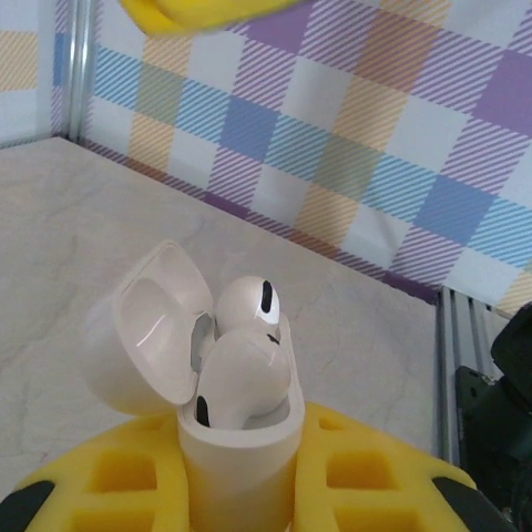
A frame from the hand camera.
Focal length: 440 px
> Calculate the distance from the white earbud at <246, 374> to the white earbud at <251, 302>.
I'd say 0.015 meters.
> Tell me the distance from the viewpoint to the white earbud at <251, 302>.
Approximately 0.080 meters.
